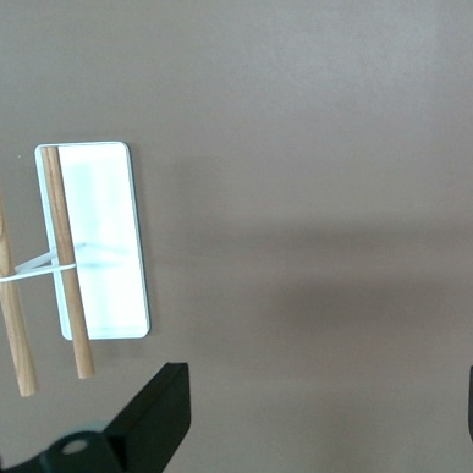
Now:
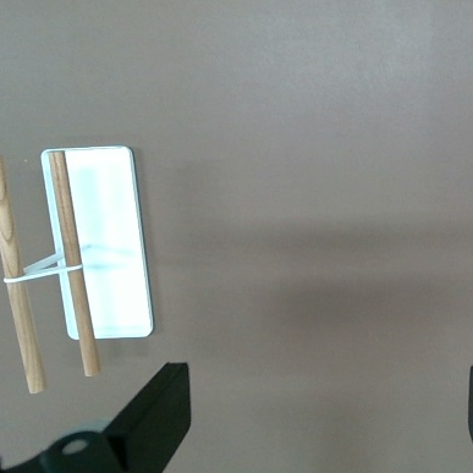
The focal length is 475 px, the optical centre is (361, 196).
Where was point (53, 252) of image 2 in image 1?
[46, 250]
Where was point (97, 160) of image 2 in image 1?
[92, 156]
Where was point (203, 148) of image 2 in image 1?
[201, 144]
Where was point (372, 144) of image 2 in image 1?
[375, 141]
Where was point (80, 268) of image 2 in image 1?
[73, 267]
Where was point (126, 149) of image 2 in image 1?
[122, 145]
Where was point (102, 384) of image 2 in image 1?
[96, 386]
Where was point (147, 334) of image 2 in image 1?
[143, 335]
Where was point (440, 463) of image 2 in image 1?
[443, 467]
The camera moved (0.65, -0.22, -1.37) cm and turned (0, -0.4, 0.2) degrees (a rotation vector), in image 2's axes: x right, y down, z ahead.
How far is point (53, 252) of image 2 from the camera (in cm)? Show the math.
Same point in image 1: (46, 250)
Lens distortion: small
Corrected for the turn = (46, 250) rotated by (0, 0.4, -0.2) degrees = (51, 251)
Disparity in x = 51 - 53 = -2 px, too small to triangulate
Estimated depth ≈ 58.0 cm
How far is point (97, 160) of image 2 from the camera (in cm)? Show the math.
Same point in image 1: (92, 156)
Lens distortion: small
Corrected for the turn = (92, 156) rotated by (0, 0.4, -0.2) degrees = (96, 157)
Disparity in y = 157 - 160 = -3 px, too small to triangulate
Estimated depth ≈ 55.8 cm
